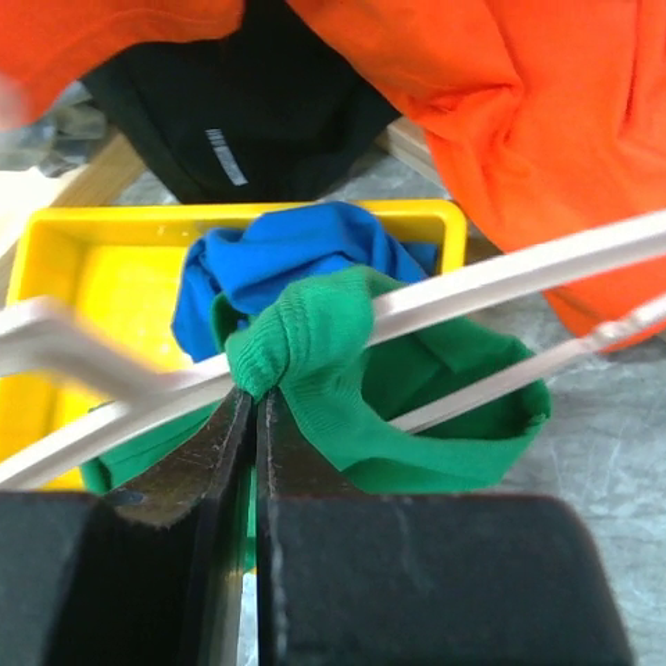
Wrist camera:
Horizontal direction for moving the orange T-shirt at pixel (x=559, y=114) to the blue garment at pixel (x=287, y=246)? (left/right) left
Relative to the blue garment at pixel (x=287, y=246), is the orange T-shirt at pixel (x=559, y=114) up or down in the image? up
